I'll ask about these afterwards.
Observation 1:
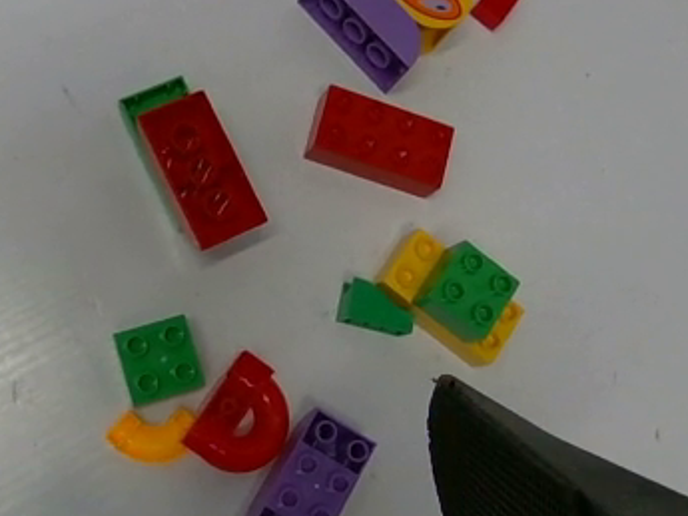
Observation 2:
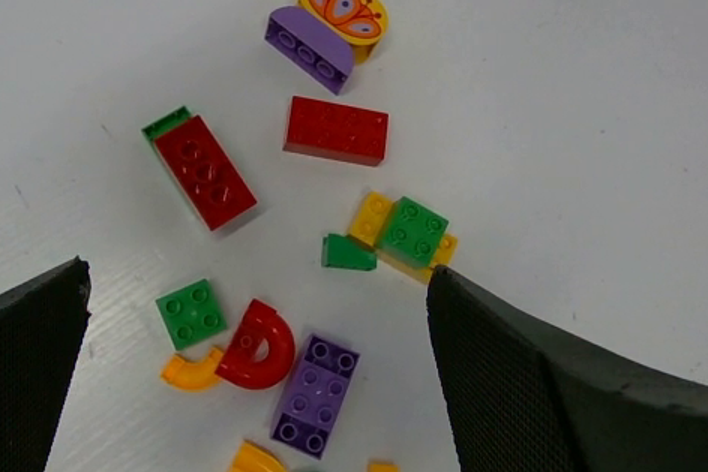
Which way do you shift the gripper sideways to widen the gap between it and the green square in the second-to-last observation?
right
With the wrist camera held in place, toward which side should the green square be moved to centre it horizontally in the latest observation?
right
